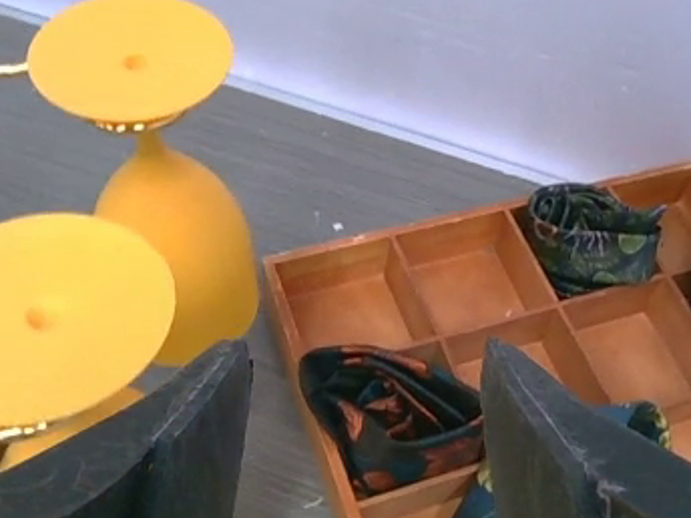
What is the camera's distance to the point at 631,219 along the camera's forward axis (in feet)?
1.639

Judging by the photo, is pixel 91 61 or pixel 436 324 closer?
pixel 91 61

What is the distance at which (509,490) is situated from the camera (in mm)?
119

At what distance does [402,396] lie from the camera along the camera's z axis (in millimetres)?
447

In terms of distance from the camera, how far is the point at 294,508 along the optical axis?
1.514 feet

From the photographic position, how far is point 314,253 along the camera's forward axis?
1.695 feet

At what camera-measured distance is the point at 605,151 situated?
0.616m

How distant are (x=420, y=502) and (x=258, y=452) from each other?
106mm

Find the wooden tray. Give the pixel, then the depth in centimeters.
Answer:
(450,290), 55.5 centimeters

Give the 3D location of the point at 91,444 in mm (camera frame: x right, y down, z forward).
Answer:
(-30, 22, 95)

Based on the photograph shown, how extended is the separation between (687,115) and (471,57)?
0.165 m

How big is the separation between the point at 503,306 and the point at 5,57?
466mm

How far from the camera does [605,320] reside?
0.539 m

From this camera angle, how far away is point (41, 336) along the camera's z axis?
0.223 meters

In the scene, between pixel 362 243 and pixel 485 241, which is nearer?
pixel 362 243

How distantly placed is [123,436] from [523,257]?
0.462m

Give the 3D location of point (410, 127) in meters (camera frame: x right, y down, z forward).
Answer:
(0.056, -0.112, 0.672)

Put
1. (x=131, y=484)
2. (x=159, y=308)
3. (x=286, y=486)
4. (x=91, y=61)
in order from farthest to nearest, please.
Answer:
(x=286, y=486), (x=91, y=61), (x=159, y=308), (x=131, y=484)
